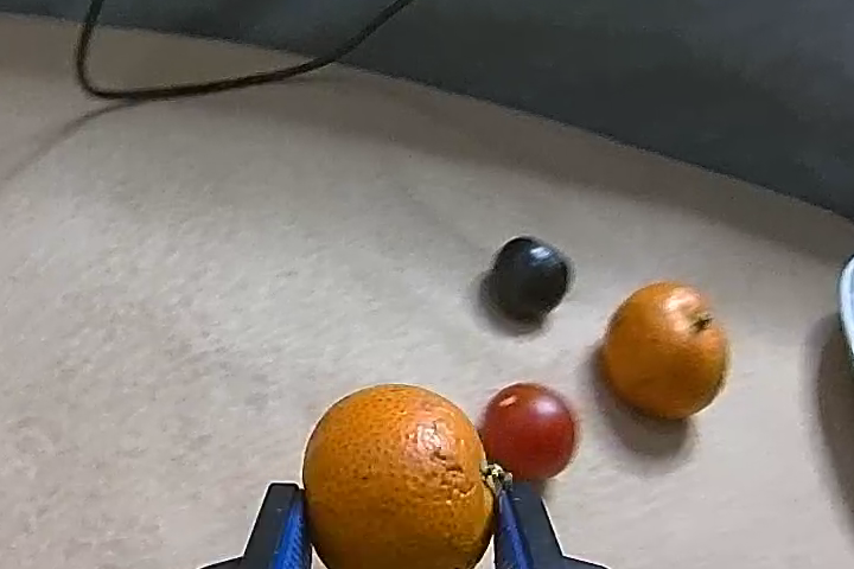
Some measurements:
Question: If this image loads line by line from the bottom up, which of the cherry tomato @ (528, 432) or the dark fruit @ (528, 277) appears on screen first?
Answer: the cherry tomato

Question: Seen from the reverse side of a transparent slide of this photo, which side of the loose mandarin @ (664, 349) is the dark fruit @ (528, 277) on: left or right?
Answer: right

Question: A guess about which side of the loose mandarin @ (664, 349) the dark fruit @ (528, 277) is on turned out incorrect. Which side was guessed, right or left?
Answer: right

